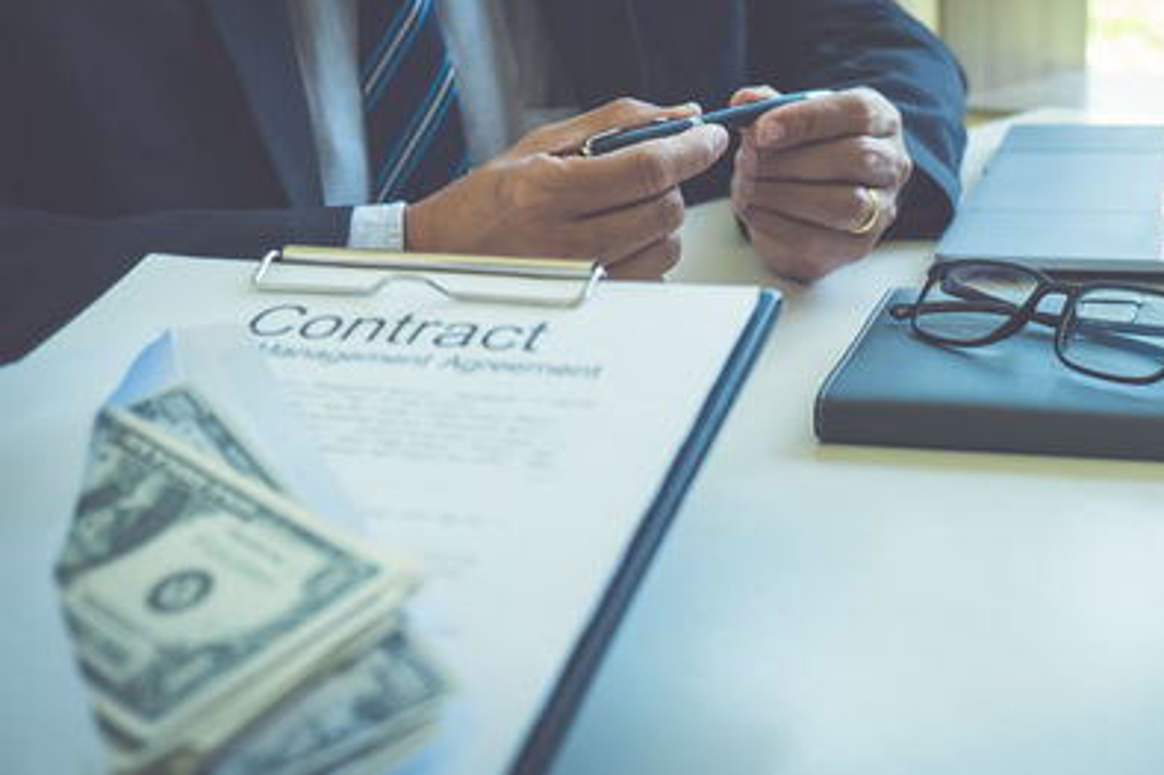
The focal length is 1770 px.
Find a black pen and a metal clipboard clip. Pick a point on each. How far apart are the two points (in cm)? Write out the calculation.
Black pen: at (688, 125), depth ≈ 82.7 cm
Metal clipboard clip: at (428, 272), depth ≈ 64.9 cm
Gap across the image ≈ 11.9 cm
Depth gap = 82.7 - 64.9 = 17.8 cm
Straight-line distance = sqrt(gap across the image^2 + depth gap^2) = sqrt(11.9^2 + 17.8^2) = 21.4 cm
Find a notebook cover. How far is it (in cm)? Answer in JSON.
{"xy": [1085, 414], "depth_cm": 69.1}
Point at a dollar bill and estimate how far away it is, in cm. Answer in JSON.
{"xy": [204, 587], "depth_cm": 48.3}
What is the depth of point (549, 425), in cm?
56.2
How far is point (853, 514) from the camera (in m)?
0.675
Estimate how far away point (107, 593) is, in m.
0.482
